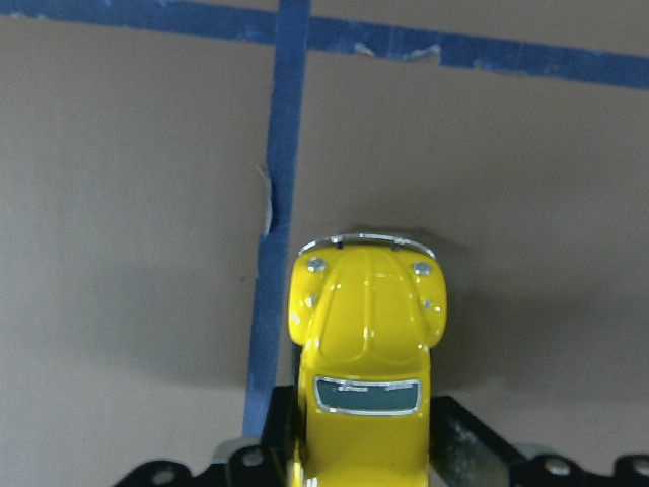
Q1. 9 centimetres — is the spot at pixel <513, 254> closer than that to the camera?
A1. no

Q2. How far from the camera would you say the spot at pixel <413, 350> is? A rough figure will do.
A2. Close to 14 centimetres.

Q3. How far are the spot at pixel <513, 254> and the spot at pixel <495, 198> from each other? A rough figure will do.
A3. 2 centimetres

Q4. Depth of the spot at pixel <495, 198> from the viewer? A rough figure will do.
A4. The spot at pixel <495, 198> sits about 16 centimetres away.

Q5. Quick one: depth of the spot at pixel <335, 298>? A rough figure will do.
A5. Maybe 14 centimetres.

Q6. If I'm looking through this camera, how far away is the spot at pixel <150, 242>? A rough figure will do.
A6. 16 centimetres or so.

